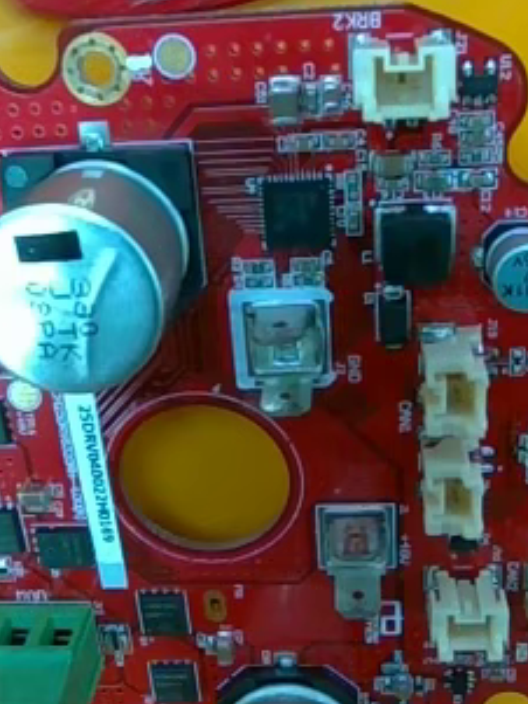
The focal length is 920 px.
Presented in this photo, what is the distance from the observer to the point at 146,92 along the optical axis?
0.087 m

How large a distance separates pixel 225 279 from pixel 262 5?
1.05 inches

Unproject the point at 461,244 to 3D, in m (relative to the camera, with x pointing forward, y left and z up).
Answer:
(0.091, -0.020, 0.011)

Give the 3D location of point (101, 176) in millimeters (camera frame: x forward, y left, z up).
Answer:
(84, 15, 16)

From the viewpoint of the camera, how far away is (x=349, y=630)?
0.107m

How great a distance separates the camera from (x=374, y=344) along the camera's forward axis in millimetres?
95

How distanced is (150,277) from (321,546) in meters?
0.042

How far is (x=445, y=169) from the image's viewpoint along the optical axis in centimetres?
8.9

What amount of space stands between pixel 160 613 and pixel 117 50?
6.2 cm

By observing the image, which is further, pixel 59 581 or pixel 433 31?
pixel 59 581

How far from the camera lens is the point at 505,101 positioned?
0.087 meters

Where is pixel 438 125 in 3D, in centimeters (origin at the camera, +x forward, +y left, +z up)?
(8.7, -1.7, 2.1)

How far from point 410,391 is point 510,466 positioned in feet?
0.047

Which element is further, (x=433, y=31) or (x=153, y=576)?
(x=153, y=576)

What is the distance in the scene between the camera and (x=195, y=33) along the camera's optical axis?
0.281ft

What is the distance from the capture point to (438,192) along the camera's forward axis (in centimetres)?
9.0

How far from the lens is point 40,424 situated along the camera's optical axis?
0.099 metres

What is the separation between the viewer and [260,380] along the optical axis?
0.097 metres

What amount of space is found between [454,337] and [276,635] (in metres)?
0.042

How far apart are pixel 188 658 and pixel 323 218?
0.055 metres
